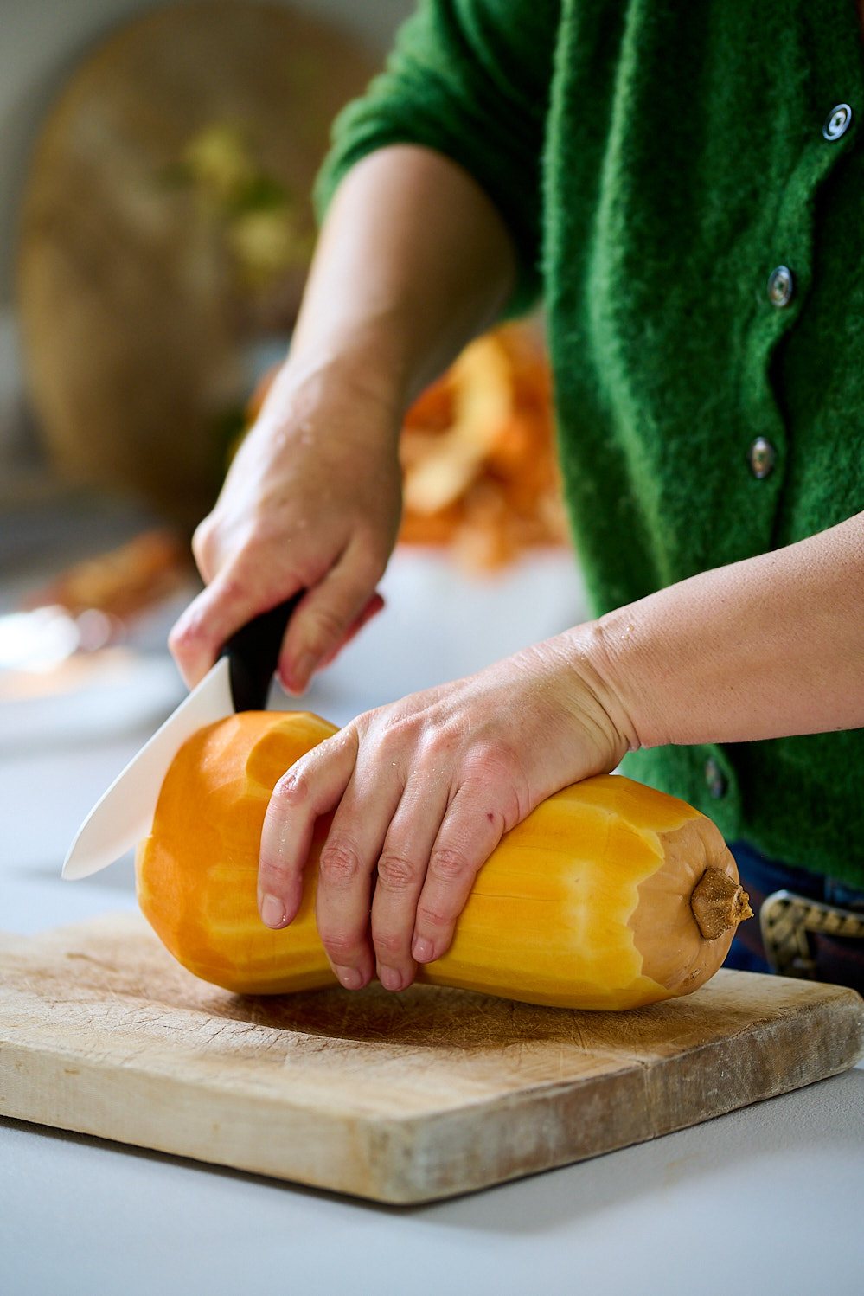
Find the depth of the kitchen knife. Give it in mm.
around 828 mm
Find the depth of the peeled butternut squash located at column 525, row 903. Give it in mm.
around 744 mm
Find the depth of the spot at pixel column 333, row 319. Give it in mm.
around 953 mm
